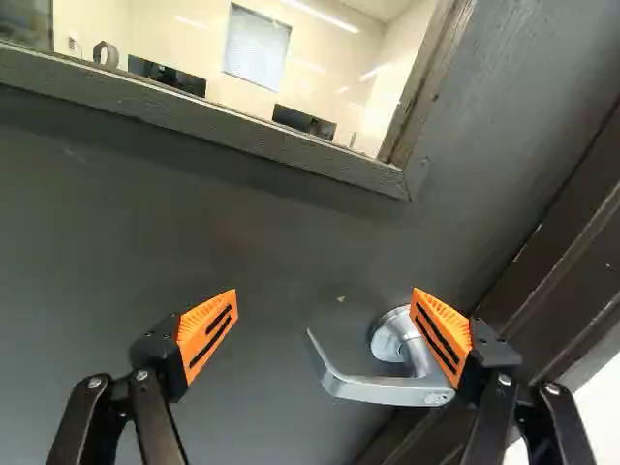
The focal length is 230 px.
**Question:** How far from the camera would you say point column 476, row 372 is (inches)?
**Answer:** 4.3 in

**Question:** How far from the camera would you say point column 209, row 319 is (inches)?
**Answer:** 5.7 in

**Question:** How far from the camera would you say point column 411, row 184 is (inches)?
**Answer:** 7.1 in

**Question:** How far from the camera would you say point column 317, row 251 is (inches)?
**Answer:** 8.0 in

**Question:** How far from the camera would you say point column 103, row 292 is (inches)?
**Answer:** 7.8 in

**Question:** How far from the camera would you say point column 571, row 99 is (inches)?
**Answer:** 6.6 in

